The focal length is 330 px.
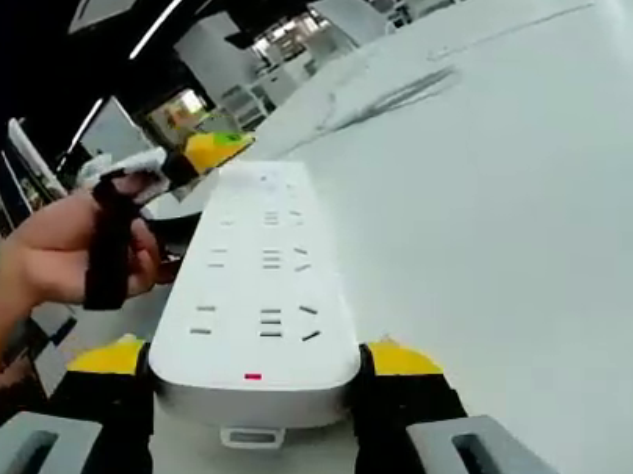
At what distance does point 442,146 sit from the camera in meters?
0.235

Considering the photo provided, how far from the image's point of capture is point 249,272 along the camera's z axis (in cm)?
13.9

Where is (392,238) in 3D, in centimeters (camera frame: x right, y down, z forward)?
(4.4, 0.2, 18.7)

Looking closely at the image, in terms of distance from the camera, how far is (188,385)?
83 mm

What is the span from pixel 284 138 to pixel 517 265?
46.2 centimetres

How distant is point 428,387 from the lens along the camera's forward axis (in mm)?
84

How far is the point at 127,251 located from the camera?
0.705 ft

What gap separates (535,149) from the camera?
0.167 metres

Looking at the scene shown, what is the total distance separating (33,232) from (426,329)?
25.1 centimetres

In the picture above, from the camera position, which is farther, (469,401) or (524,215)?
(524,215)

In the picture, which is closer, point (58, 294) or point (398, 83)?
point (58, 294)

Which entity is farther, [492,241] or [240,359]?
[492,241]

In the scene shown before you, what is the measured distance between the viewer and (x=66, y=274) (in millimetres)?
180

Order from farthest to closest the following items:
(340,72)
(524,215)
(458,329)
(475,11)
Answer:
(340,72)
(475,11)
(524,215)
(458,329)

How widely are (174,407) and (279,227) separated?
0.112 meters

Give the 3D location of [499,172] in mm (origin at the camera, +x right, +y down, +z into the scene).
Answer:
(111, -34, 174)

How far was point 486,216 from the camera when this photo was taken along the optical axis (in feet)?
0.511

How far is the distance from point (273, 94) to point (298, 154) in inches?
135.34

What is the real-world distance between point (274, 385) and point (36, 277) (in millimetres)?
192

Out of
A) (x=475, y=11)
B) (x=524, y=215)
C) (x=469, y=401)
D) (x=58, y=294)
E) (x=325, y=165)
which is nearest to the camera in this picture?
(x=469, y=401)

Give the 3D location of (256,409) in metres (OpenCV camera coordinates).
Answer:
(-0.016, 0.053, 0.089)

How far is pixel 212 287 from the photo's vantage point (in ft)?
0.417

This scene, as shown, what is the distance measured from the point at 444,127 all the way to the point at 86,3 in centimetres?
345.8
